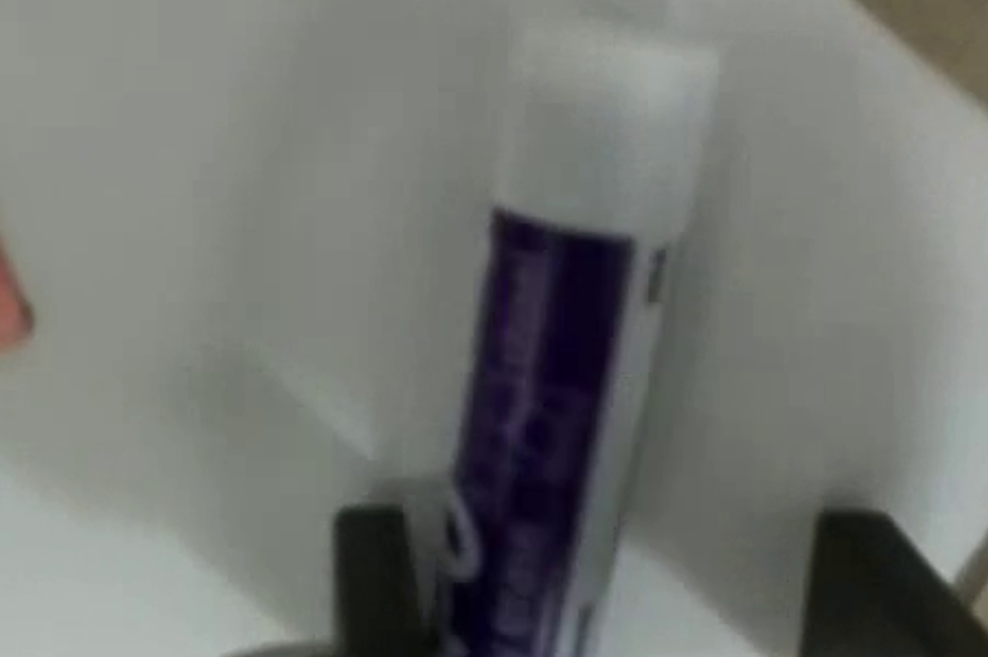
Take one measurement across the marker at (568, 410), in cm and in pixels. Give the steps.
True size ≈ 1.8 cm
Edges: (464, 391), (638, 424)
Size in pixels = √((638 - 464)² + (424 - 391)²) = 177 px
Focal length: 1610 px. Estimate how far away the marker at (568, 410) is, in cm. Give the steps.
Depth = focal length × true size / size in pixels = 1610 × 1.8 / 177 = 16.4 cm
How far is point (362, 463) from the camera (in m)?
0.171
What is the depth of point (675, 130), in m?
0.151
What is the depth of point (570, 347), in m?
0.155
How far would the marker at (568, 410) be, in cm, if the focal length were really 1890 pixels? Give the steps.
Depth = focal length × true size / size in pixels = 1890 × 1.8 / 177 = 19.2 cm
